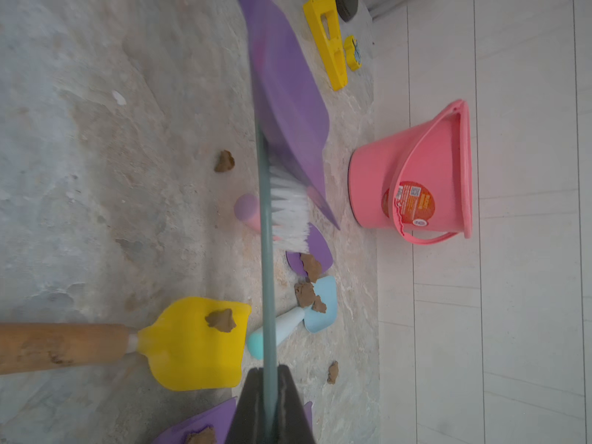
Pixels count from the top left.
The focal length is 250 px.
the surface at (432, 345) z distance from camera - 601 mm
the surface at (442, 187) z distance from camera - 405 mm
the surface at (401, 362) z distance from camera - 632 mm
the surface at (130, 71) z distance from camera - 179 mm
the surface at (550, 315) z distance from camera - 506 mm
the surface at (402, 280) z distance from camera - 634 mm
